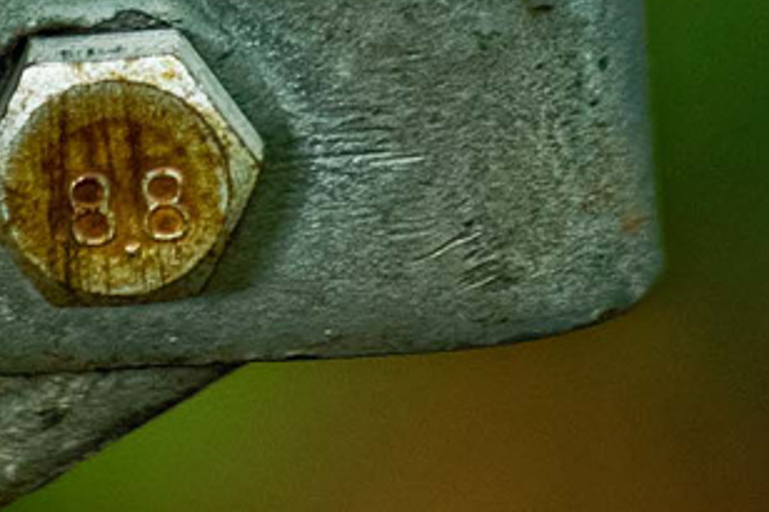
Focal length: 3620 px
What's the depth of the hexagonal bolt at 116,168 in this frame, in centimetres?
16.4 centimetres.
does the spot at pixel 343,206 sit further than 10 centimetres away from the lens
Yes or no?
yes
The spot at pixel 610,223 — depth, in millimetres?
The spot at pixel 610,223 sits about 172 millimetres away.
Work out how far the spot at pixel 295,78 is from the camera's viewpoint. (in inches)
About 6.6 inches.
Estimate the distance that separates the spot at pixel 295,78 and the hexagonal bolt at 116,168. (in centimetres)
Approximately 1.0 centimetres.
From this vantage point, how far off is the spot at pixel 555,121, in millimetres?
The depth is 170 millimetres.
